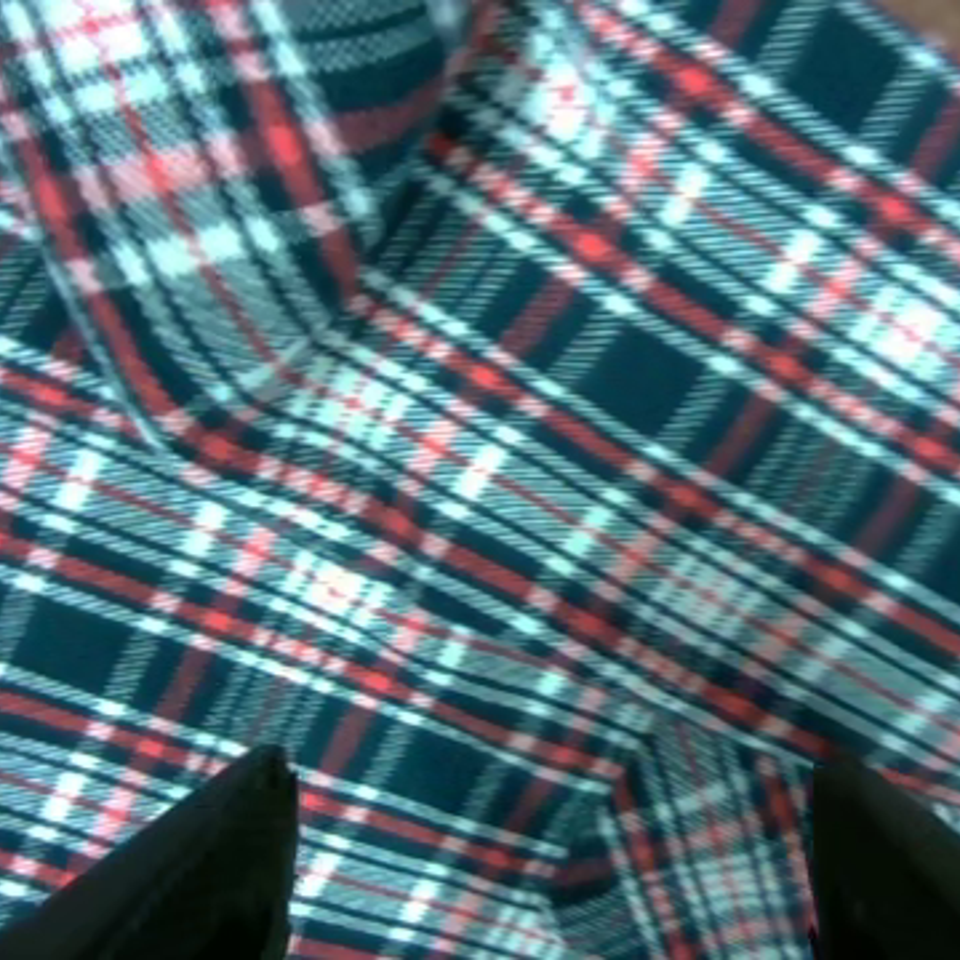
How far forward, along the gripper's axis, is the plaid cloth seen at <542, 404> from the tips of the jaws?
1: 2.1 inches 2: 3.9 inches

2: 3.9 inches

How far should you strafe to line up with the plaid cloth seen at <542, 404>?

Left by 0.1 inches.

